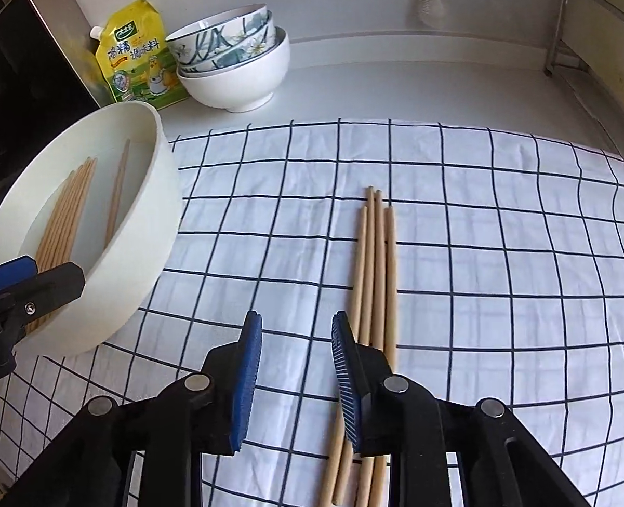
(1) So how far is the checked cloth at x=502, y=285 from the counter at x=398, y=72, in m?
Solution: Around 0.297 metres, point to point.
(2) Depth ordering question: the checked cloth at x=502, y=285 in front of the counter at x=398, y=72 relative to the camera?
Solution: Yes.
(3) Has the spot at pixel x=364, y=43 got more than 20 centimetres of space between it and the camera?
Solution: Yes.
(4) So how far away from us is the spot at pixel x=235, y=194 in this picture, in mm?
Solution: 286 millimetres, roughly.
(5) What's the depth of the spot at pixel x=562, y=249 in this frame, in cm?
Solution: Roughly 20.5 centimetres from the viewpoint.
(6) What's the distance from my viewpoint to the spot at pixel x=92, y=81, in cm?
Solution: Around 33.5 centimetres.
